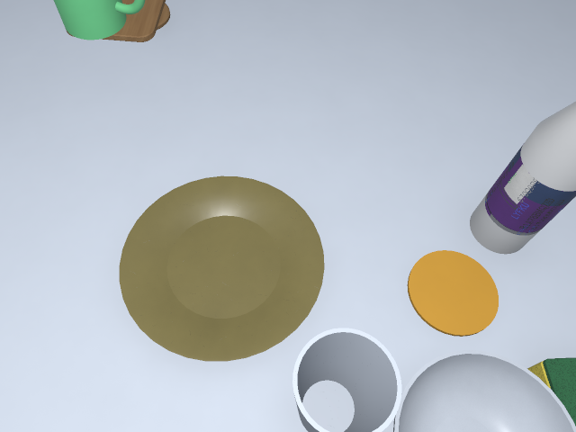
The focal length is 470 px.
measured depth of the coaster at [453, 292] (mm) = 452
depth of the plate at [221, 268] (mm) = 454
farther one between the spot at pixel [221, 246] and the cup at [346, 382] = spot at pixel [221, 246]
